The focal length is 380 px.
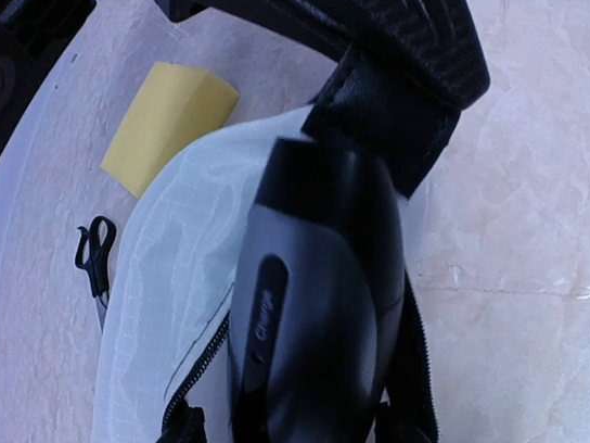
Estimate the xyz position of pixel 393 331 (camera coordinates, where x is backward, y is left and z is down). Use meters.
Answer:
(-0.072, -0.020, 0.022)

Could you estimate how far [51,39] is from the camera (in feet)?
0.214

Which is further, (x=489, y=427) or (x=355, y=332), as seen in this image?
(x=489, y=427)

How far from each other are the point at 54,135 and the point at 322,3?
470 millimetres

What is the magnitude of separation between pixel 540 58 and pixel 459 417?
14.8 cm

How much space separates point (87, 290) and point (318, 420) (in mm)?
260

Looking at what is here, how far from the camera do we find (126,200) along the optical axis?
264 millimetres

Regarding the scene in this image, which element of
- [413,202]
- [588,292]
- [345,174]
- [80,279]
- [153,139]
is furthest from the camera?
[80,279]

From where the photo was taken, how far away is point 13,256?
40.4cm

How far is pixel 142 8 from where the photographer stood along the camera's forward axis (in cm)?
37.6

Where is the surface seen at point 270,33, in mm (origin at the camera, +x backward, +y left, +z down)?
(-227, 15, -121)

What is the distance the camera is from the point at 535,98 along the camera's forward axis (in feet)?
0.425

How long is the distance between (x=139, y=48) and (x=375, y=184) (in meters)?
0.360

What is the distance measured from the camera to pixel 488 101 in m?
0.141

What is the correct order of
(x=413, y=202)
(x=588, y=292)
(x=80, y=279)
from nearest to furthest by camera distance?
(x=588, y=292) < (x=413, y=202) < (x=80, y=279)

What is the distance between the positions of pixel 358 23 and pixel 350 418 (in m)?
0.080

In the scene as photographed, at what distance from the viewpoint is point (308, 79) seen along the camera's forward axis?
0.647 feet

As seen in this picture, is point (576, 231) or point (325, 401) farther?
point (576, 231)

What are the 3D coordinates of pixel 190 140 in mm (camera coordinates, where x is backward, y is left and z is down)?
(-209, 59, -46)

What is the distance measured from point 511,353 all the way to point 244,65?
0.215m

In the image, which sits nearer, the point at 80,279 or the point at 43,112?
the point at 80,279

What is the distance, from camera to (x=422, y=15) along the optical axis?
0.071m

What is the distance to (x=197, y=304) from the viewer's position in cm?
8.9
